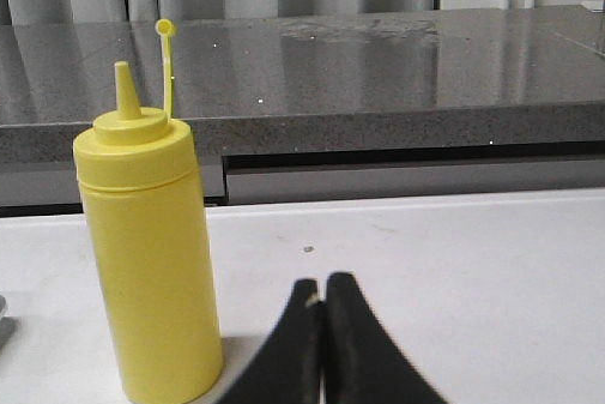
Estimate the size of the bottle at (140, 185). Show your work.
Physical span: about 20.0 cm
Opposite edges: (117, 64), (182, 403)
Span in pixels = sqrt((182 - 117)^2 + (403 - 64)^2) = 345 px
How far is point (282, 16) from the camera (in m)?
1.151
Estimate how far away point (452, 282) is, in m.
0.466
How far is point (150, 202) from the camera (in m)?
0.304
